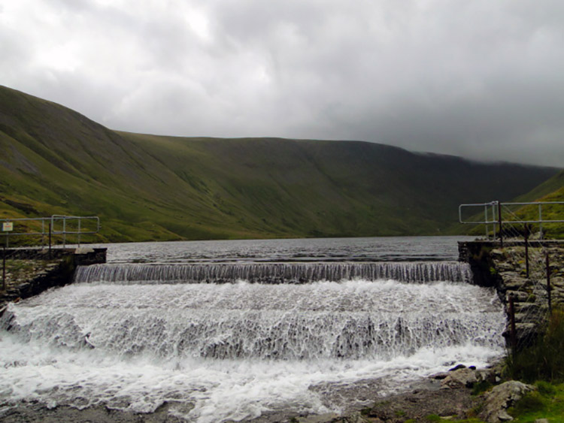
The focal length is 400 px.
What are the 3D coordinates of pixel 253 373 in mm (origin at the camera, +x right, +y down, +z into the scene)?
(-1253, 7031, 17438)

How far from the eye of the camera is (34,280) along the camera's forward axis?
28.5 m

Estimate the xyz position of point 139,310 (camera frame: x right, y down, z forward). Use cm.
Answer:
(-799, 556, 2258)

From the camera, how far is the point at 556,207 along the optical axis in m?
38.3

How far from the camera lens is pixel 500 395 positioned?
11180 millimetres

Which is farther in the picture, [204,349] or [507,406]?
[204,349]

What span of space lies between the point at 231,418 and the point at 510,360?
32.8ft

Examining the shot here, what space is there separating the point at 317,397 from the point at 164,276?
18566 mm

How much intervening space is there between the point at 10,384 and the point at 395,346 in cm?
1662

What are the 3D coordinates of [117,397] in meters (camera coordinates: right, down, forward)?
(-6.17, 7.00, 15.12)

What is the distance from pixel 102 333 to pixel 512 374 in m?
18.8

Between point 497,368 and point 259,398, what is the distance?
8.99 metres

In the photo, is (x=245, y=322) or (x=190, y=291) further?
(x=190, y=291)

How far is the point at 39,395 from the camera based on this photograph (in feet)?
50.9

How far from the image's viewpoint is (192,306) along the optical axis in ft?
76.2

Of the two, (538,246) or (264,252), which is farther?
(264,252)

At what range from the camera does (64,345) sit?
20891mm

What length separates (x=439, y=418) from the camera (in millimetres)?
11297

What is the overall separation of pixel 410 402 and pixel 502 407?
3241 millimetres

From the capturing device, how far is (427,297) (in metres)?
23.1

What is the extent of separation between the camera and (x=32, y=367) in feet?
62.1

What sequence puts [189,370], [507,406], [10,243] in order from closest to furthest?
[507,406]
[189,370]
[10,243]

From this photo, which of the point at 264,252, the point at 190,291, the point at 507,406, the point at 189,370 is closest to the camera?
the point at 507,406
